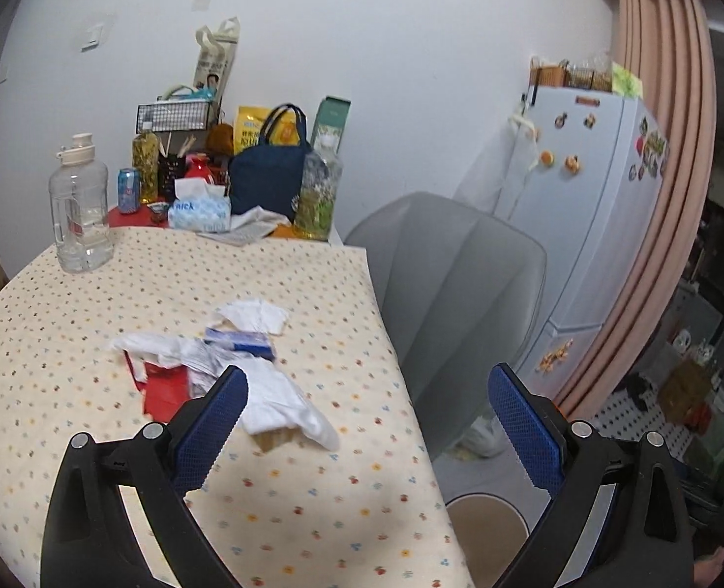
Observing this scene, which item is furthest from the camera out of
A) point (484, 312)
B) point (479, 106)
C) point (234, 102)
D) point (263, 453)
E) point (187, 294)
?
point (479, 106)

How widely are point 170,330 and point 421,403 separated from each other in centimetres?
53.8

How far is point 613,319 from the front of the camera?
98.5 cm

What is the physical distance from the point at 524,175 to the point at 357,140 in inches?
24.74

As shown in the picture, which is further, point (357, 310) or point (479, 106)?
point (479, 106)

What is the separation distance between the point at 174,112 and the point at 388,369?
902mm

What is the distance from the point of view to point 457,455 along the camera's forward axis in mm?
1025

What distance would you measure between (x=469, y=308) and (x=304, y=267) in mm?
333

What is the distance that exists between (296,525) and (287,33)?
3.829ft

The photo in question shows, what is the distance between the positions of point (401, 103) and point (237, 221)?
717mm

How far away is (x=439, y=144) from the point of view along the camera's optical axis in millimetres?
1019

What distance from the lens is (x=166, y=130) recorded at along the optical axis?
0.67 metres

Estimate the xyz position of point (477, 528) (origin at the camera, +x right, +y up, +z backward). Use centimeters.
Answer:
(27.9, -57.8, -53.4)

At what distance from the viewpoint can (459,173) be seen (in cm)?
109.9

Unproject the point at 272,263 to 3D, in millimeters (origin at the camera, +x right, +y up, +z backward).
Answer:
(-160, 53, -522)

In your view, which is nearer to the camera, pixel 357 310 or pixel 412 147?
pixel 357 310

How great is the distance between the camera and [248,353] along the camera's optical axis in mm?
273

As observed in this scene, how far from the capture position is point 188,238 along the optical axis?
51.6 cm

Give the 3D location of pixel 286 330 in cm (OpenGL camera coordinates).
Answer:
(-9.7, -4.7, -37.8)

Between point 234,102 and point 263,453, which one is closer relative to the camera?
point 263,453

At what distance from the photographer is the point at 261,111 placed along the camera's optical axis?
0.70 metres

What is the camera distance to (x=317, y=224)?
65.1 centimetres

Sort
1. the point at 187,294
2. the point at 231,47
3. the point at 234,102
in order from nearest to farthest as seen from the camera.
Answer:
the point at 187,294 → the point at 231,47 → the point at 234,102
